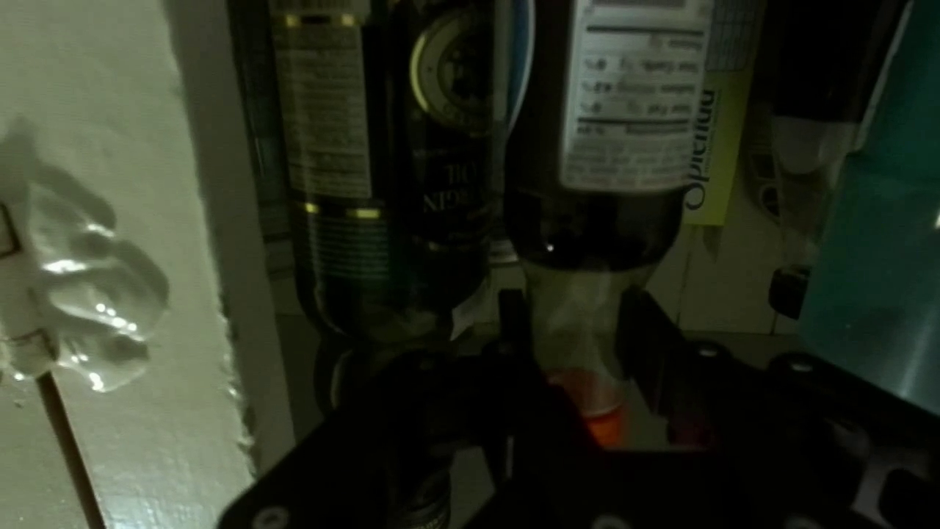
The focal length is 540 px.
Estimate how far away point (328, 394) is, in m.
0.19
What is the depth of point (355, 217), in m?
0.15
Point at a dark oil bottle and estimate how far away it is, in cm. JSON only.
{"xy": [383, 61], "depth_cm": 13.9}
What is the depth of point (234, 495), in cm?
13.4
